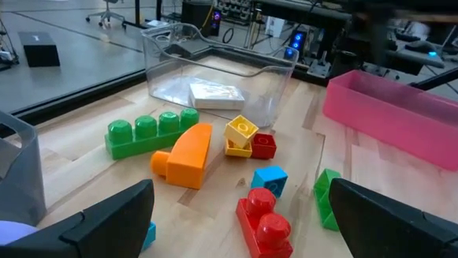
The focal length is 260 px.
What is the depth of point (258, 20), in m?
1.260
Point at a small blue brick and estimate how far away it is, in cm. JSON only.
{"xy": [270, 177], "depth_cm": 26.7}
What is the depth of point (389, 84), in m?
0.568
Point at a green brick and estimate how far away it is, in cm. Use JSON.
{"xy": [323, 207], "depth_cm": 27.4}
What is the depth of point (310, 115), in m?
0.499
